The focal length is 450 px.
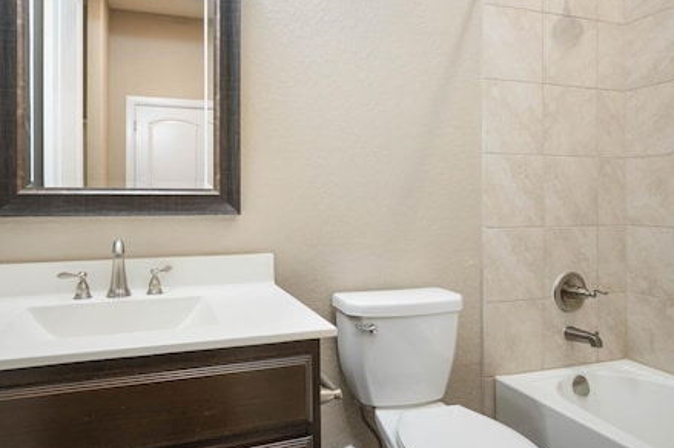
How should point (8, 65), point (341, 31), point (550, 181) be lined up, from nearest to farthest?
point (8, 65) < point (341, 31) < point (550, 181)

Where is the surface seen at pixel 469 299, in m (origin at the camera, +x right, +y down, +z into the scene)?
(0.50, 0.29, 1.84)

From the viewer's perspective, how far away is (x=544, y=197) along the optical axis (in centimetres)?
192

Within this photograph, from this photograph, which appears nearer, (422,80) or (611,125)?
(422,80)

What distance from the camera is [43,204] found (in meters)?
1.22

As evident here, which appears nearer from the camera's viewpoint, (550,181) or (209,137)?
(209,137)

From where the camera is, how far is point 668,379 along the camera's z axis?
6.28 ft

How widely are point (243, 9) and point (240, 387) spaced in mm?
1150

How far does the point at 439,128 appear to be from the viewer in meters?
1.73

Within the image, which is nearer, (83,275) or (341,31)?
(83,275)

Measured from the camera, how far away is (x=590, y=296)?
1959 mm

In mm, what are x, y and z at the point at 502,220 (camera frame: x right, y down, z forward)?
(646, -22, 1856)

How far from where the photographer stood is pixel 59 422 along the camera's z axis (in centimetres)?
80

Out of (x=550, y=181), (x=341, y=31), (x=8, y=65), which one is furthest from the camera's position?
(x=550, y=181)

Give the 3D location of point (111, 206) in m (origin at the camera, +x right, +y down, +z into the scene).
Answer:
(-0.68, -0.05, 1.29)

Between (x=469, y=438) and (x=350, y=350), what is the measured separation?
41 cm

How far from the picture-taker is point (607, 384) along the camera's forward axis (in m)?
1.97

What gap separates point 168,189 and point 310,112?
55 cm

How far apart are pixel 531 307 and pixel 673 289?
0.54 meters

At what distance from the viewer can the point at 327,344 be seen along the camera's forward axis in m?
1.61

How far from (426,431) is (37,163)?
1338mm

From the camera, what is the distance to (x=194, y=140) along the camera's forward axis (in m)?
1.38

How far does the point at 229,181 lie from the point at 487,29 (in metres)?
1.19
